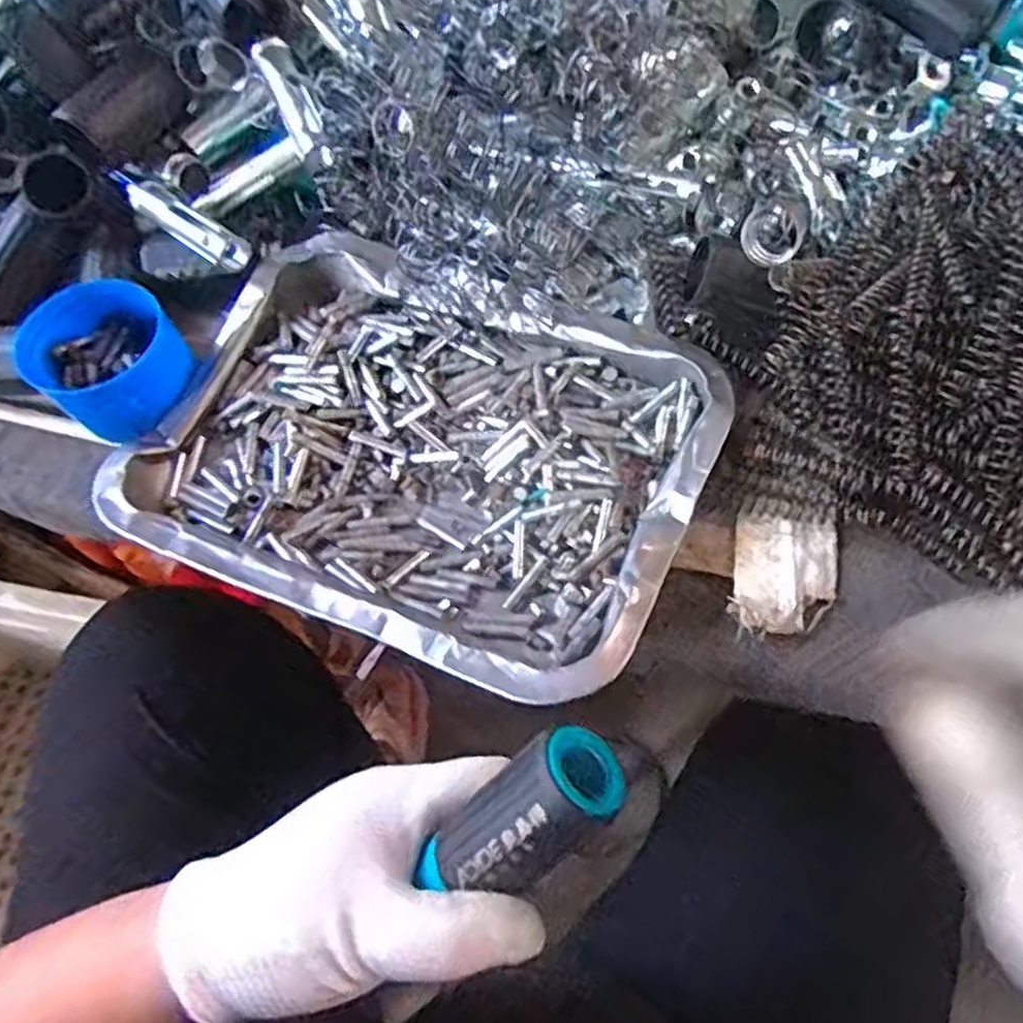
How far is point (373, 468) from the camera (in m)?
0.353
